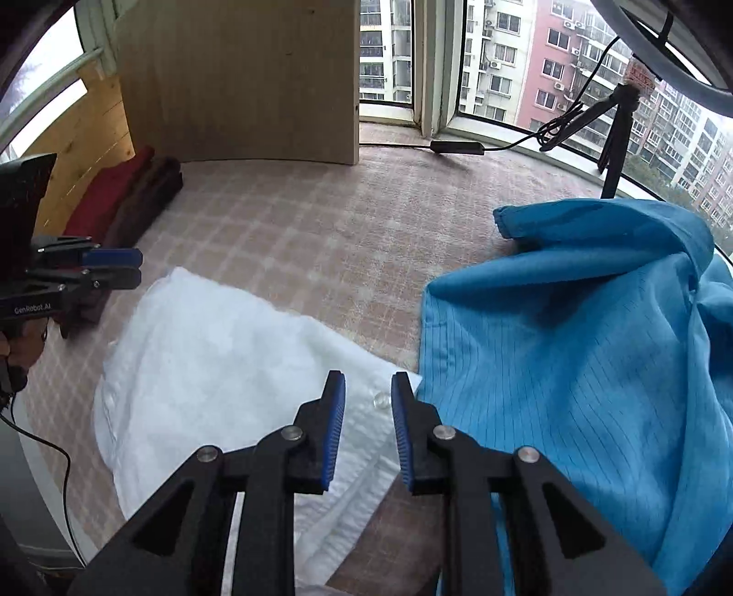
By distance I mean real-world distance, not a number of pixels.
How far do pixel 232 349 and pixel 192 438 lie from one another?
0.068 metres

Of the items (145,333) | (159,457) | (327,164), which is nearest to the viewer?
(159,457)

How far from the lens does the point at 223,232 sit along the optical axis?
0.264 m

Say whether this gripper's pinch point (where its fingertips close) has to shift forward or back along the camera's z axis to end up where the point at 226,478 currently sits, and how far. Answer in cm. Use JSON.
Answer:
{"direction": "back", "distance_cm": 7.0}

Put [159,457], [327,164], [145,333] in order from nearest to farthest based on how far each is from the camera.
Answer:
[159,457] → [145,333] → [327,164]

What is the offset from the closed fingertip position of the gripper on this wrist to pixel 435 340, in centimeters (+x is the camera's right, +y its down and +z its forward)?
(4.4, -1.3, 5.0)

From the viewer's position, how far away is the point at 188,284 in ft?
0.627

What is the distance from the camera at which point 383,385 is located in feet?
0.538

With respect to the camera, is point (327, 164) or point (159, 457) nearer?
point (159, 457)

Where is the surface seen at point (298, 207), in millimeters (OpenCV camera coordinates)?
(-70, -99, 271)

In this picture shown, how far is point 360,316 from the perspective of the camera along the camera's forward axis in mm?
206

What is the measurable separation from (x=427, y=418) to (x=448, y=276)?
13.0 cm

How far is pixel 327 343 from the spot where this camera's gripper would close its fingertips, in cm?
6.1

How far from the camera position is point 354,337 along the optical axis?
0.197 m

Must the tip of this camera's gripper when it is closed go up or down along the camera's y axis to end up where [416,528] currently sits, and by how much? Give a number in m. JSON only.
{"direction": "down", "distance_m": 0.101}

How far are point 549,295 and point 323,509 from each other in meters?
0.210

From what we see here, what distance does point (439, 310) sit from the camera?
0.635ft

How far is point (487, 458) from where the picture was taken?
0.064m

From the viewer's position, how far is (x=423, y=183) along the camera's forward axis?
0.905 feet

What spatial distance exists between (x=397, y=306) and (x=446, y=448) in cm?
14.5

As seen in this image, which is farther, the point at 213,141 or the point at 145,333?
the point at 213,141

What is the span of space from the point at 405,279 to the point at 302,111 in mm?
234

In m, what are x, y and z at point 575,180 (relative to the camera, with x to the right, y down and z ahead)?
(0.282, -0.169, 0.277)

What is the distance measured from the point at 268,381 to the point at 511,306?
173mm

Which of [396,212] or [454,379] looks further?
[396,212]

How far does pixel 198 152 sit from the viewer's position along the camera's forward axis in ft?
1.143

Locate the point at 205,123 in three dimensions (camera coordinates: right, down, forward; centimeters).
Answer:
(-24.2, -27.1, 30.4)
